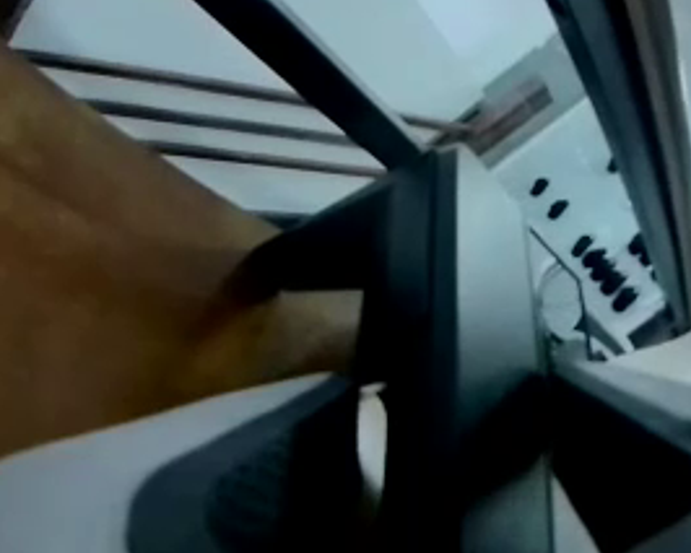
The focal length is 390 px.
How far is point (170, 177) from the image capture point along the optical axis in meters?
0.207

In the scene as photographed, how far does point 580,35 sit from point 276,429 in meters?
0.345

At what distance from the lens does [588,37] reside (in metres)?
0.242

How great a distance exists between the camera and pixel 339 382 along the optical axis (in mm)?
114

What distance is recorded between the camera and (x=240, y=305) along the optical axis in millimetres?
198

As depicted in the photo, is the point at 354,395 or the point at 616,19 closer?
the point at 354,395

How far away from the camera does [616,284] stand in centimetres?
337.7

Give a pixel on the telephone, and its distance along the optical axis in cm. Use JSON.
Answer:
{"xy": [442, 406], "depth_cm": 10.2}

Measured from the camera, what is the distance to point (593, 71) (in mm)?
273

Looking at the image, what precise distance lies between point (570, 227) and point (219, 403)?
451.9 centimetres

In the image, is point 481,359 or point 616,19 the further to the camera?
point 616,19

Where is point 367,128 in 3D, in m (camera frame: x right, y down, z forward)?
(0.014, -0.113, 0.289)

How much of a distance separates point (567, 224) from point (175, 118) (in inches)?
154.79

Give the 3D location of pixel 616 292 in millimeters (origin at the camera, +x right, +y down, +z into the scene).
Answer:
(2652, 270, 3361)

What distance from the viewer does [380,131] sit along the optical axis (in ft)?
0.956

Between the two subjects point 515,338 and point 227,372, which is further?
point 227,372

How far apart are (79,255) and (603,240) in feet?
14.457

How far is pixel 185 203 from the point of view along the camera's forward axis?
0.678 ft
